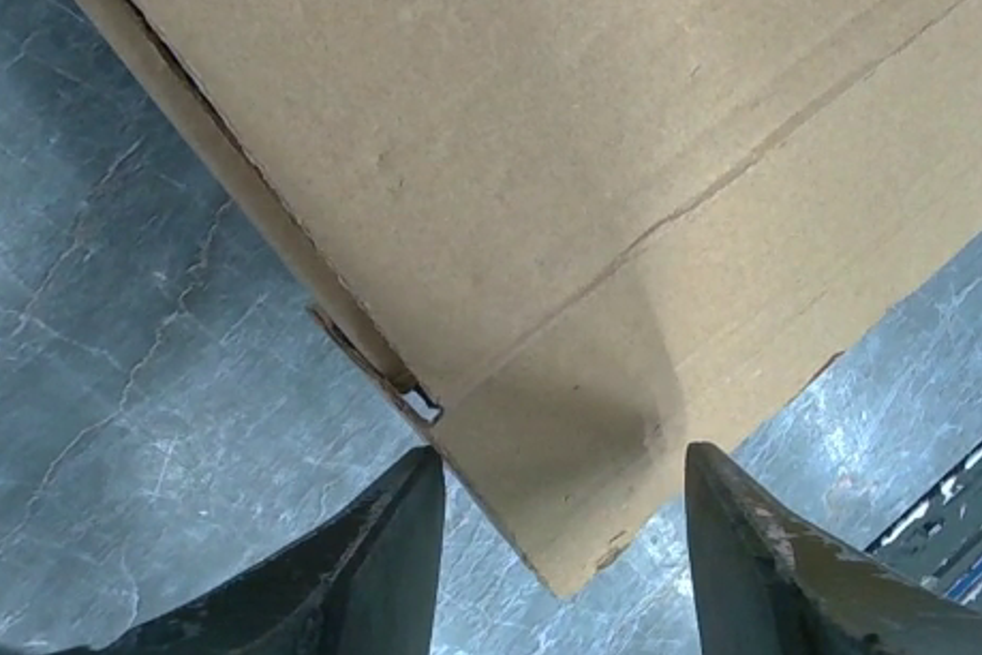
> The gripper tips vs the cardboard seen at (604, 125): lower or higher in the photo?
lower
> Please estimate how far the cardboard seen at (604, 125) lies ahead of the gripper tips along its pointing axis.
2.2 cm
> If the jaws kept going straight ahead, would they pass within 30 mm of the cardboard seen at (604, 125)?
no
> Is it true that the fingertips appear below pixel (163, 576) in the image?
no
